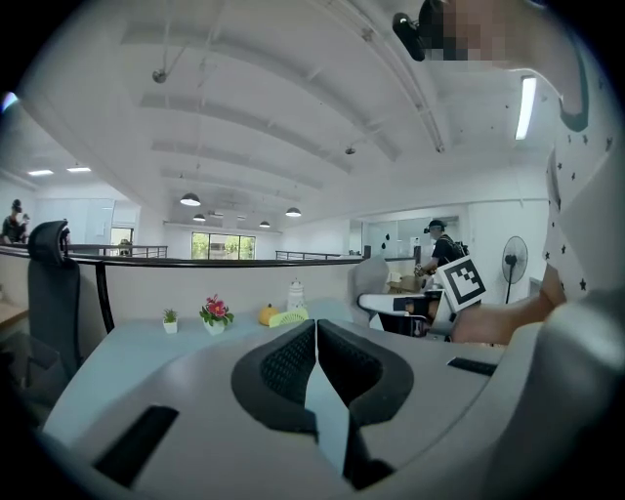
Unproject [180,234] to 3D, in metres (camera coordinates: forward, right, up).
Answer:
(4.314, -4.895, 0.432)

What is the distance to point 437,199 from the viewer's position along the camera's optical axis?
2.525 meters

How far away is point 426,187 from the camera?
106.92 inches

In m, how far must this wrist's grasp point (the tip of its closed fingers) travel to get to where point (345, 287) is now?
1.096

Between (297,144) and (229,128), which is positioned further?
(297,144)

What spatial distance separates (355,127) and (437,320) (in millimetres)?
3302

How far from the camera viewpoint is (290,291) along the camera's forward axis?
66.4 centimetres

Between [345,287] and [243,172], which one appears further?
[243,172]

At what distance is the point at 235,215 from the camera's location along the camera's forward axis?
5.094 meters

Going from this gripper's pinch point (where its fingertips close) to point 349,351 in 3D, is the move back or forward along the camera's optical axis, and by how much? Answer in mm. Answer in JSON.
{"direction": "back", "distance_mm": 39}

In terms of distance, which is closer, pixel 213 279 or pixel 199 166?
pixel 213 279

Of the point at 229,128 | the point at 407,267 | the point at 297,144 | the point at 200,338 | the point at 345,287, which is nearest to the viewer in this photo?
the point at 200,338

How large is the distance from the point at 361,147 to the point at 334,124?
991mm

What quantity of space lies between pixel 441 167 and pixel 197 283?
4282 millimetres

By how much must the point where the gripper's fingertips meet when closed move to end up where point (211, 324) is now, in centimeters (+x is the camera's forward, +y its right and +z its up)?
(29.8, -35.5, -21.4)

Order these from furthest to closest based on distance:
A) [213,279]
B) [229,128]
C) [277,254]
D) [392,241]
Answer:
[277,254], [392,241], [229,128], [213,279]

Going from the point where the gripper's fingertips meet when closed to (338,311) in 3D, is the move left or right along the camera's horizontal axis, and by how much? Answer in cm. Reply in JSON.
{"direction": "right", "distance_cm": 13.5}

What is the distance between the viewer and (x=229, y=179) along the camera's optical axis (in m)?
4.170

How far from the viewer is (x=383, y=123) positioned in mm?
2241

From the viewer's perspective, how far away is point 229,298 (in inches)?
24.71

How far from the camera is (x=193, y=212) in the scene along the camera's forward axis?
4.609 meters

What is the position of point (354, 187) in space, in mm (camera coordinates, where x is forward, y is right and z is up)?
(4321, 1302, 1867)

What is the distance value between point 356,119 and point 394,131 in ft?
2.806

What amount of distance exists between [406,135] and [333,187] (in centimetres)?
290.1

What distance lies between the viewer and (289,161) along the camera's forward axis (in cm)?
381.1

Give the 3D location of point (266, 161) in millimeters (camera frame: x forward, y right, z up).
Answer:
(3763, -1349, 2437)

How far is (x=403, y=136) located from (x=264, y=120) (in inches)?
117.74
